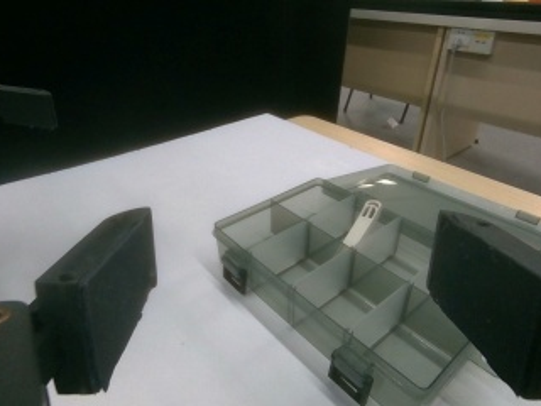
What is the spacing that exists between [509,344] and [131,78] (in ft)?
2.799

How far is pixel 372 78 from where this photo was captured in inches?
72.10

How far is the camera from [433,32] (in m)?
1.518

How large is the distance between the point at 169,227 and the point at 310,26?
3.376ft

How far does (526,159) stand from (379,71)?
0.911m

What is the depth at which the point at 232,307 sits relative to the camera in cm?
28.6

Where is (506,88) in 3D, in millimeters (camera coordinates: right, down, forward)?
(886, -430, 1405)

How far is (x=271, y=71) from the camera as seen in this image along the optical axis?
1097mm

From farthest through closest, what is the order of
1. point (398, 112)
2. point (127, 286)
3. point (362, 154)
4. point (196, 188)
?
point (398, 112)
point (362, 154)
point (196, 188)
point (127, 286)

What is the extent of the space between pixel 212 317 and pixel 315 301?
78 millimetres

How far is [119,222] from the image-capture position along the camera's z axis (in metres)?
0.077

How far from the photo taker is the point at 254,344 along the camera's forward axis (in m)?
0.257

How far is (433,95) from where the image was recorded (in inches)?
63.57

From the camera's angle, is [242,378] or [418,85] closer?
[242,378]

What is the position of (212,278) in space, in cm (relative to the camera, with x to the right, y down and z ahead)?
(-5.0, 6.4, 31.2)

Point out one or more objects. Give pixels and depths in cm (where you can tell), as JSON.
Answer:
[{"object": "smoky clear compartment box", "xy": [349, 273]}, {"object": "white clip", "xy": [360, 225], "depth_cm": 32.0}]

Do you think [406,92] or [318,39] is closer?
[318,39]

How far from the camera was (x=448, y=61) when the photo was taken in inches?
60.16
